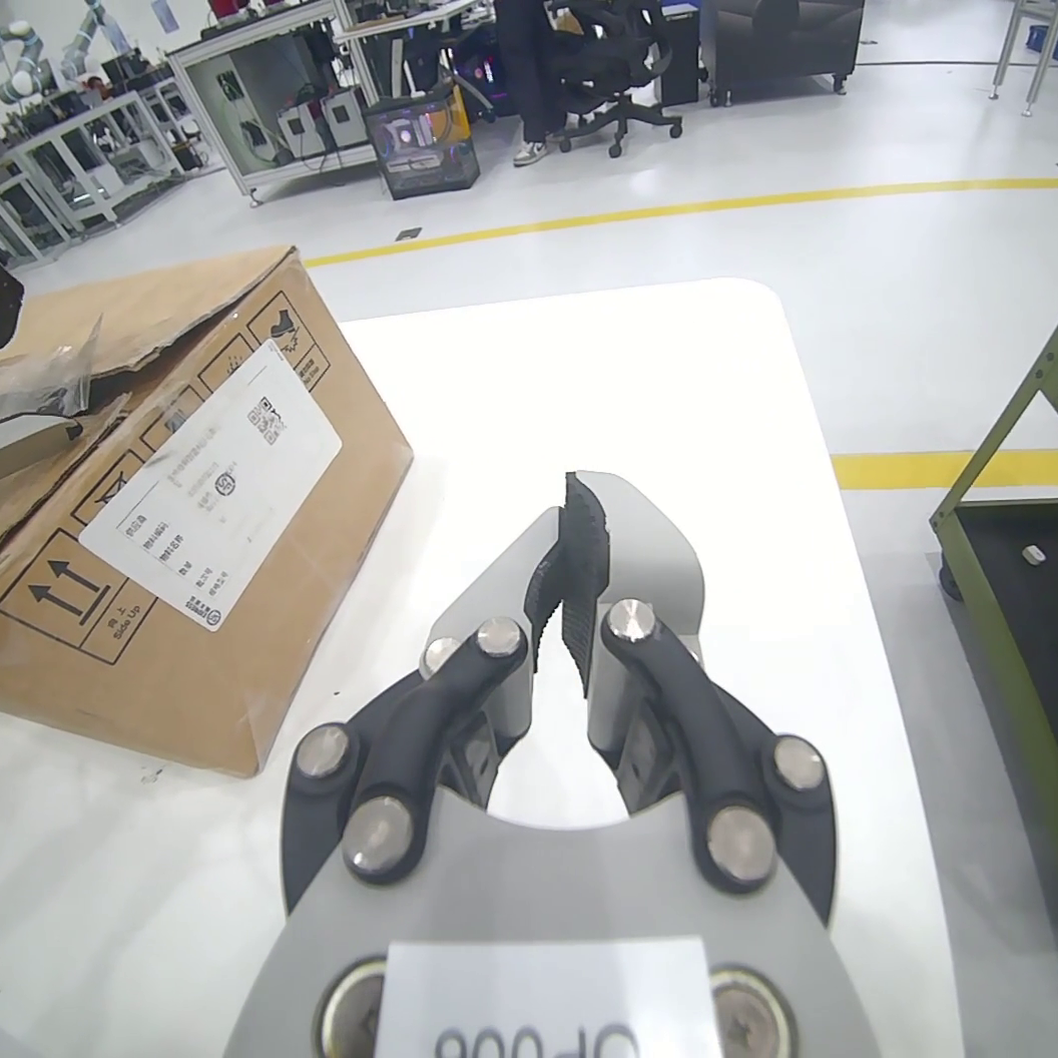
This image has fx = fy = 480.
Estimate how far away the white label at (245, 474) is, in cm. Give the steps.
True span ≈ 12.1 cm
Opposite edges: (143, 586), (314, 400)
Span in pixels = √((314 − 143)² + (586 − 400)²) = 253 px
Depth = focal length × true span ÷ span in pixels = 480 × 12.1 ÷ 253 = 23.0 cm
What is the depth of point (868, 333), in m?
1.295
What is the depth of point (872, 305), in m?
1.362
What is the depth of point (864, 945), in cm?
16.6
